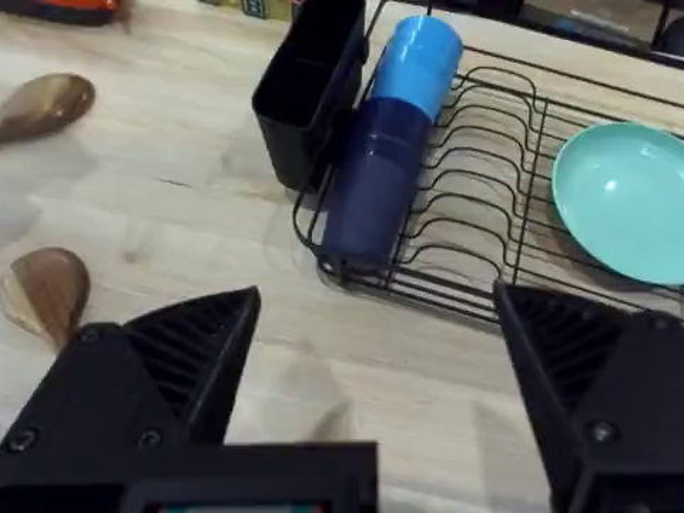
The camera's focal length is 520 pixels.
From where this photo was taken, how far away is point (271,183) in centimetres?
51.8
Camera-to-point (117,391) range in centimetres?
13.0
Which has more distance from the camera: point (525,248) or point (339,421)?
point (525,248)
point (260,418) further from lens than point (94,425)
(yes/no)
yes
So how far is point (94,425) from point (271,183) in centimetres?
41.4
How far from the camera would you say point (446,50) is in centimetres?
48.7
